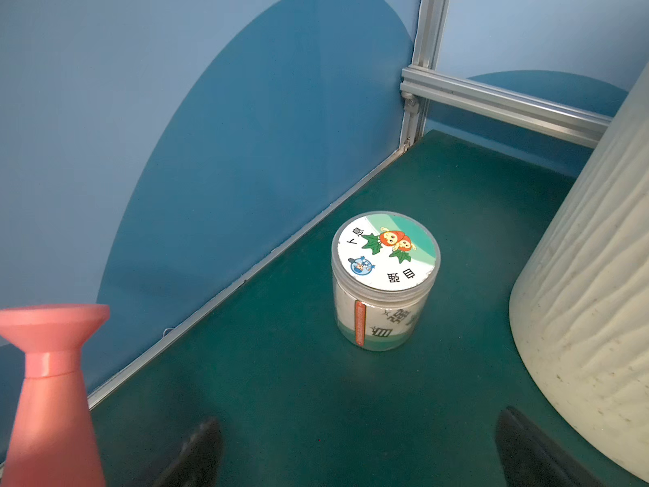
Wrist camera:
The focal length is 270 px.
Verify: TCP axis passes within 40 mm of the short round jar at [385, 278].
Yes.

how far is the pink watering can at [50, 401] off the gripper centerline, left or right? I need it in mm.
143 to the left

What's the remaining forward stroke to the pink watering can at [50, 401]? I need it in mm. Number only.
24

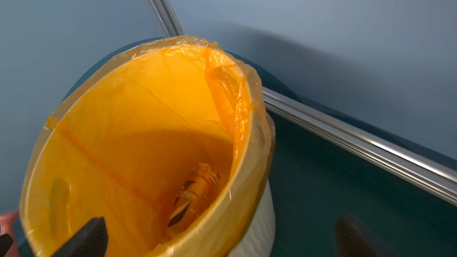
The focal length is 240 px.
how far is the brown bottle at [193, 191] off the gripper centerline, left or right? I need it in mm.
35 to the left

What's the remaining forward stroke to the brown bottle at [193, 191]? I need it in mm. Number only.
237

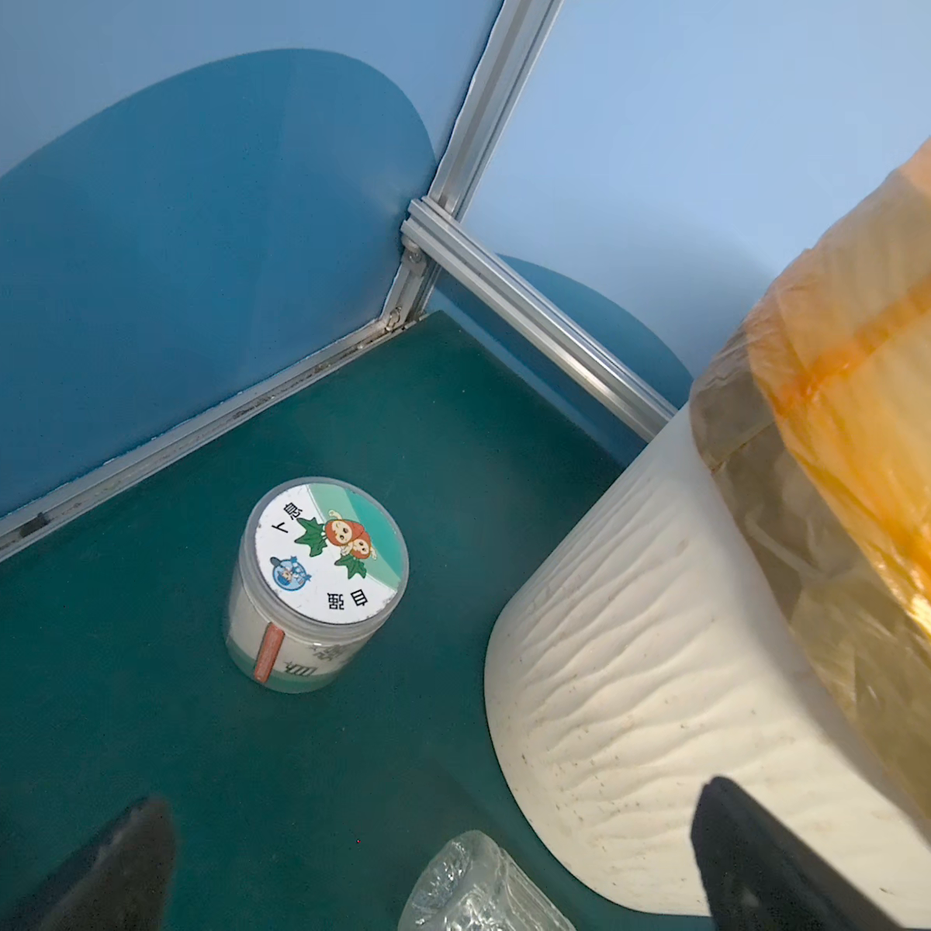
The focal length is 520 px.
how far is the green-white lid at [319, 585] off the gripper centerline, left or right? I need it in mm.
49 to the left

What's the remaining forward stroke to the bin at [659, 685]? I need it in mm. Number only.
93

